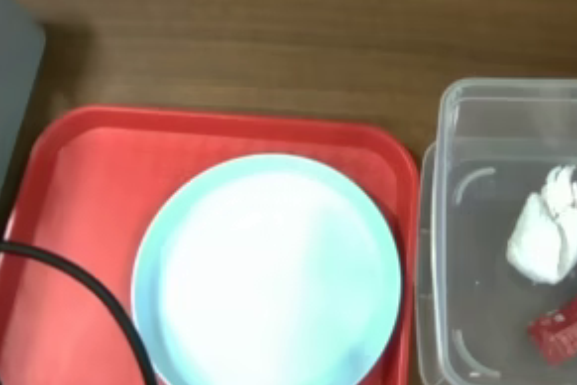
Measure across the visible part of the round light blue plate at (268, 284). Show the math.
Real span ≈ 18.4 cm
Edges: (145, 343), (391, 232)
Apparent span = √((391 - 145)² + (343 - 232)²) = 270 px
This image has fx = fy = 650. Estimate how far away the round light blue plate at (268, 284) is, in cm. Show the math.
Depth = focal length · real span / apparent span = 650 · 18.4 / 270 = 44.3 cm
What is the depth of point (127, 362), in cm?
44.5
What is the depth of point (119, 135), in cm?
51.6
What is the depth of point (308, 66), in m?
0.528
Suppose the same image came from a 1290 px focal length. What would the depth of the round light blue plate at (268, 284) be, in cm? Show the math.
Depth = focal length · real span / apparent span = 1290 · 18.4 / 270 = 87.9 cm
